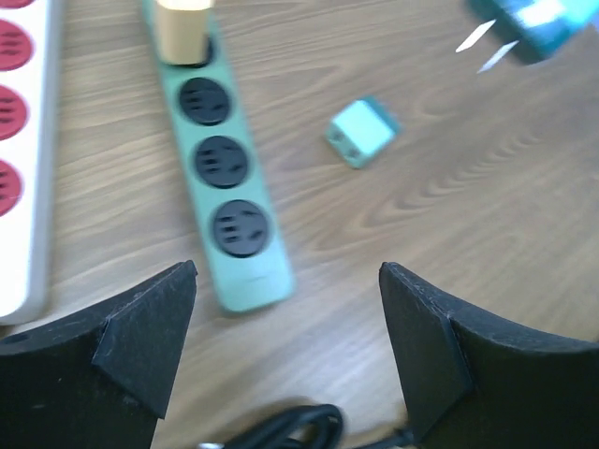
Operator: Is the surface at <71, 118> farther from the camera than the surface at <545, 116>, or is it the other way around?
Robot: surface at <545, 116>
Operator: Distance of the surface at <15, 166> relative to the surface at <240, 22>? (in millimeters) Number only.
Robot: 207
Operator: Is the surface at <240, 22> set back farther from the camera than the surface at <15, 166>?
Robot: Yes
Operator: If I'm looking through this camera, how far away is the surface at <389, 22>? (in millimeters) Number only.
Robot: 366
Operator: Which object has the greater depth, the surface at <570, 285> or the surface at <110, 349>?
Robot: surface at <570, 285>
